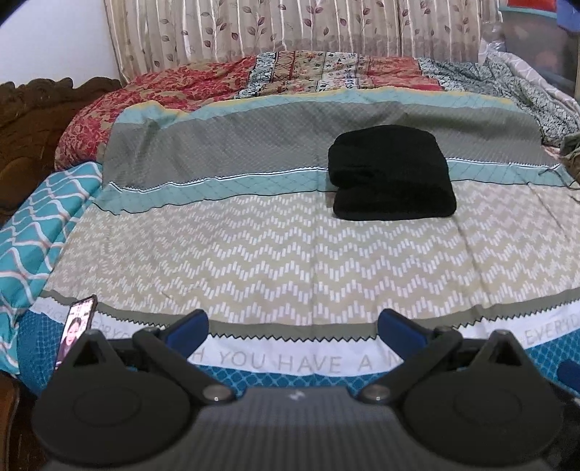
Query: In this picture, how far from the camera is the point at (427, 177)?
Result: 37.0 cm.
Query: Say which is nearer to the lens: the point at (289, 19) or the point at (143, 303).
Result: The point at (143, 303) is nearer the lens.
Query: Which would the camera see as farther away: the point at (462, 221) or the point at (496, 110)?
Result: The point at (496, 110) sits farther back.
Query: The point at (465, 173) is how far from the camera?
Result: It's about 44.1 cm away.
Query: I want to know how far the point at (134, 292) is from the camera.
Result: About 35.4 cm from the camera.
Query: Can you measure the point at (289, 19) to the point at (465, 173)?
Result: Looks like 109.1 cm.
